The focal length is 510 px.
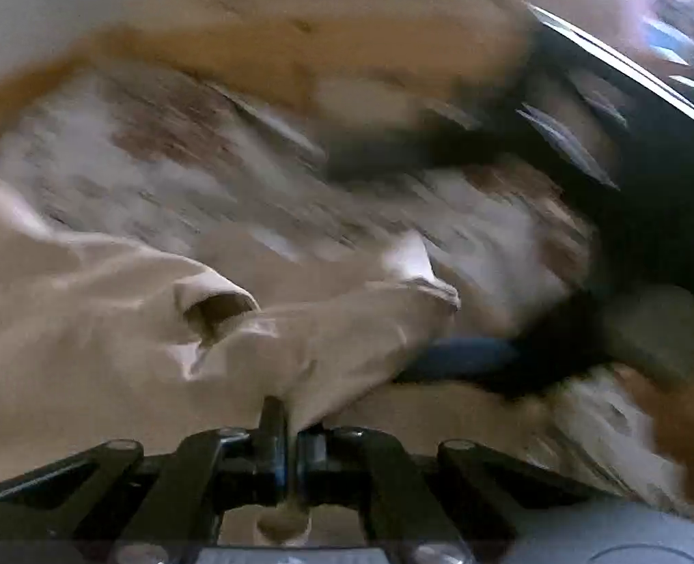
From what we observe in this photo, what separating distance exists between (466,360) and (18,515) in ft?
0.605

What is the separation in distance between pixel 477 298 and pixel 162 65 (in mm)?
505

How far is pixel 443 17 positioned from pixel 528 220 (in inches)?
9.68

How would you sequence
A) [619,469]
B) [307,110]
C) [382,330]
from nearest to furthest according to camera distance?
[382,330]
[619,469]
[307,110]

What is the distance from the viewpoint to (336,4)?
20.09 inches

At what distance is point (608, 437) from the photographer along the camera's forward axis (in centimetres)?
25.3

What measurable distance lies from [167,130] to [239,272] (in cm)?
22.5

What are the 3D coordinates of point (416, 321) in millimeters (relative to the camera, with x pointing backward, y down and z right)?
(-176, 14, 24)

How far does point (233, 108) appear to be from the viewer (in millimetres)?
571

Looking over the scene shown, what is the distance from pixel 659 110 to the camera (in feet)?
0.394

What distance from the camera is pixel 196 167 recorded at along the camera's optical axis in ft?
1.641

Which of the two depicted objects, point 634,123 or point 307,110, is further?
point 307,110

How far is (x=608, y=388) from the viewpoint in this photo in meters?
0.273

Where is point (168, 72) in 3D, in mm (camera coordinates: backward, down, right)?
(-579, -269, -222)

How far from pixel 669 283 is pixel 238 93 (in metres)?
0.543

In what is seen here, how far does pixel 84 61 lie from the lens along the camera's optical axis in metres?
0.622

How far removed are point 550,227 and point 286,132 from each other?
0.316 meters

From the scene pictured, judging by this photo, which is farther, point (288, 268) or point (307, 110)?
point (307, 110)

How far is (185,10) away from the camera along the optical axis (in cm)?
60.5

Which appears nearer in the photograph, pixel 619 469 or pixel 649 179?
pixel 649 179

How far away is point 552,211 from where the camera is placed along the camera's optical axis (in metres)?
0.339

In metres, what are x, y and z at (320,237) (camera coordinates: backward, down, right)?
(-0.420, -0.037, -0.022)

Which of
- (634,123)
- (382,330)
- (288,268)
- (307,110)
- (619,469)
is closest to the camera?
(634,123)
